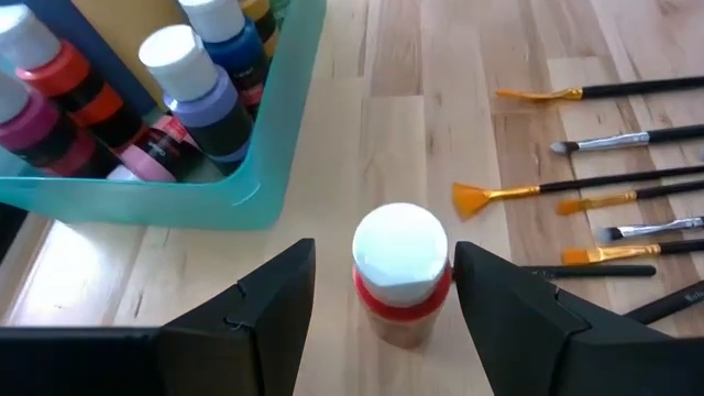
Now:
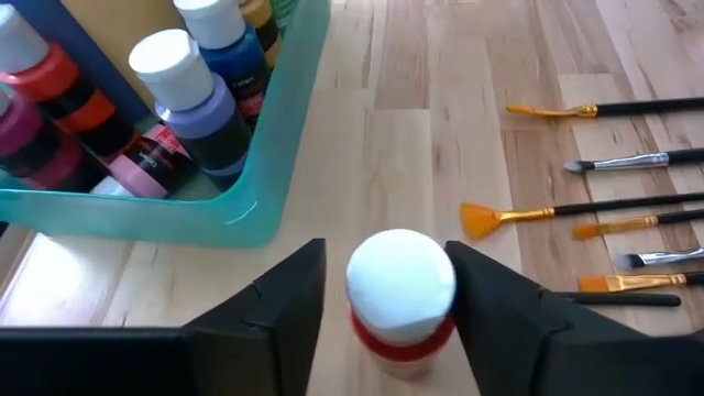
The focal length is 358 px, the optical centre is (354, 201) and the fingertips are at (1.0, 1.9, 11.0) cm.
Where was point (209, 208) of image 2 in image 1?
[215, 190]
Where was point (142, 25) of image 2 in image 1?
[148, 22]
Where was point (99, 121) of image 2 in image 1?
[109, 114]
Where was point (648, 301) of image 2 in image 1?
[626, 272]
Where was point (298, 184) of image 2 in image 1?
[299, 169]
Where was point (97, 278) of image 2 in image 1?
[113, 261]
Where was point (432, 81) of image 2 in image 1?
[425, 69]
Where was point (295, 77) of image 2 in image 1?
[293, 66]
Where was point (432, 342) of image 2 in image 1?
[427, 305]
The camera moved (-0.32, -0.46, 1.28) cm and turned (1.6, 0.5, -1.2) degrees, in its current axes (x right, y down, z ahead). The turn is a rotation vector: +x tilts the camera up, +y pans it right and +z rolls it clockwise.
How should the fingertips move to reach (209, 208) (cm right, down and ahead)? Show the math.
Match in image 1: (215, 190)
Lens distortion: small
Without the rotation = (215, 190) rotated by (-1.6, -0.5, 1.2) degrees = (212, 197)
Parallax in y = 197 − 208 = -11 px
Pixels from centre = 197 − 201 = -4 px
Depth = (focal length × move down − pixels from centre × move ahead) / parallax = (358 × (-0.46) − (-4) × 1.28) / (-11) = (-164.68 − (-5.12)) / (-11) = -159.56 / (-11) = 14.5 cm
Right of the camera = (x − centre x) × depth / focal length = (209 − 354) × 14.5 / 358 = -5.9 cm
Down from the camera = (y − centre y) × depth / focal length = (208 − 201) × 14.5 / 358 = 0.3 cm
From the fingertips = (right, down, depth) − fingertips = (-5.9, 0.3, 14.5) − (1.0, 1.9, 11.0) = (-6.9, -1.6, 3.5) cm
Would the fingertips close on that exact spot? no
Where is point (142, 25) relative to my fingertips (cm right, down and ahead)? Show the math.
Match in image 1: (148, 22)
Lens distortion: small
Without the rotation = (148, 22) rotated by (-1.6, -0.5, 1.2) degrees = (150, 29)
Parallax in x = 150 − 142 = 8 px, too small to triangulate
Estimated depth ≈ 19.5 cm
Right of the camera ≈ -11.7 cm
Down from the camera ≈ -9.7 cm
From the fingertips = (right, down, depth) − fingertips = (-11.7, -9.7, 19.5) − (1.0, 1.9, 11.0) = (-12.7, -11.6, 8.5) cm
Would the fingertips close on that exact spot? no
